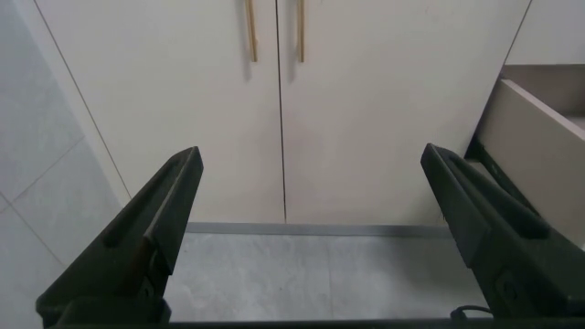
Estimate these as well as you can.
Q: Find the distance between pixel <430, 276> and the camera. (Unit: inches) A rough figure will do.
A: approx. 32 in
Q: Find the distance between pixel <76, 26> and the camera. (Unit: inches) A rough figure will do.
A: approx. 20 in
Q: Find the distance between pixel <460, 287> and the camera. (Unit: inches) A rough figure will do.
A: approx. 30 in
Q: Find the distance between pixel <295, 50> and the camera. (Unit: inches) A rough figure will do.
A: approx. 21 in
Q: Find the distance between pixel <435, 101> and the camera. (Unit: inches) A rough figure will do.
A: approx. 23 in
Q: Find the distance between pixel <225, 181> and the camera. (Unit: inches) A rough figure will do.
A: approx. 28 in
